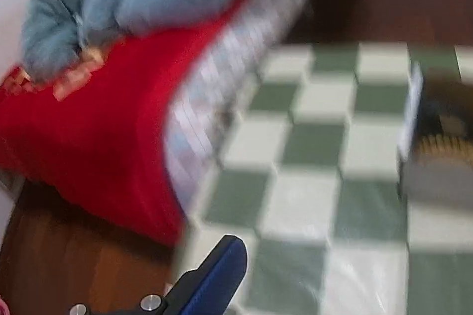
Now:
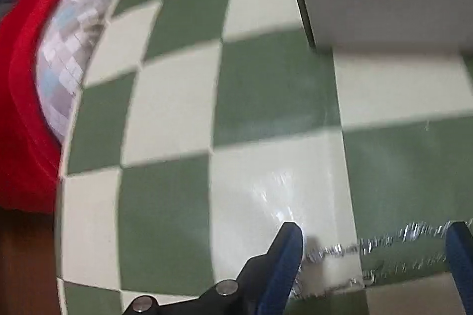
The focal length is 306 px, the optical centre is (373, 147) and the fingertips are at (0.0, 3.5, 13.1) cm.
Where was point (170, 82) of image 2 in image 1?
[298, 189]
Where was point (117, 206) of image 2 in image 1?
[254, 260]
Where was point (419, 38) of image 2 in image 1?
[460, 200]
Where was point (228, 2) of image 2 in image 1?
[342, 139]
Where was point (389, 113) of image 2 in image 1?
[435, 244]
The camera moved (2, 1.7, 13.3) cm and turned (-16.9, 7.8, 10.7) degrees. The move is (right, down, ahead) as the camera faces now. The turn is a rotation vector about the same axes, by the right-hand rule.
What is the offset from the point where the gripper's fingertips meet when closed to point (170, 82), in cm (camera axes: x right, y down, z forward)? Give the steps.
Match in image 1: (298, 189)
Lens distortion: too large to triangulate
Depth by eye ~ 17.0 cm
Right of the camera ~ -13.8 cm
Down from the camera ~ -4.4 cm
From the fingertips = (right, down, depth) - fingertips = (-13.8, -4.4, 17.0) - (0.0, 3.5, 13.1) = (-13.8, -7.9, 3.9) cm
Between the fingers? no
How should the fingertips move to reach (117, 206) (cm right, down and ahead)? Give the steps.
Match in image 1: (254, 260)
Lens distortion: too large to triangulate
Depth by eye ~ 13.9 cm
Right of the camera ~ -16.1 cm
Down from the camera ~ 3.7 cm
From the fingertips = (right, down, depth) - fingertips = (-16.1, 3.7, 13.9) - (0.0, 3.5, 13.1) = (-16.1, 0.2, 0.8) cm
Between the fingers? no
